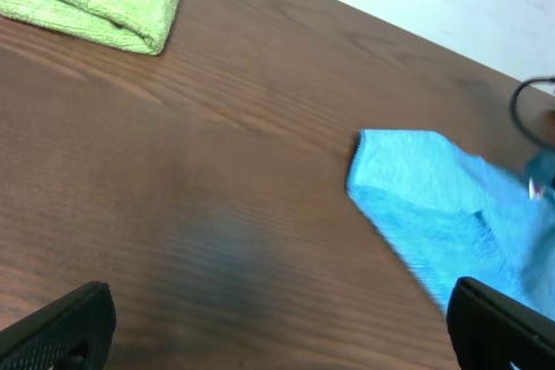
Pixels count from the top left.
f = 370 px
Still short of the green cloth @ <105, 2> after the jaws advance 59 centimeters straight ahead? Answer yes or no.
no
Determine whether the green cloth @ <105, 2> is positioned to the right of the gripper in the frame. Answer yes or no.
no
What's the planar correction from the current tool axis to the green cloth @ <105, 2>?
left by 14.0 centimeters and up by 6.2 centimeters
